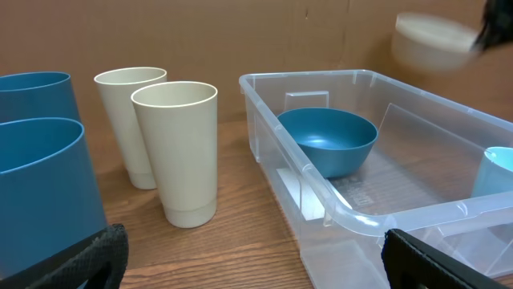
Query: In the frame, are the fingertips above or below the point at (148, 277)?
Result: The fingertips appear above the point at (148, 277) in the frame.
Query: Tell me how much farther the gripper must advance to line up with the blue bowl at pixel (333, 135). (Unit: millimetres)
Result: 382 mm from the fingertips.
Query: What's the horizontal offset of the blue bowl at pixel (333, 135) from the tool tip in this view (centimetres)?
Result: 14.5 cm to the right, more or less.
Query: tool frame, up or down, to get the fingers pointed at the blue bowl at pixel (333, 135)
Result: It's down.
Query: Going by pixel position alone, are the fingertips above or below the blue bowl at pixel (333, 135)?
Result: The fingertips appear below the blue bowl at pixel (333, 135) in the image.
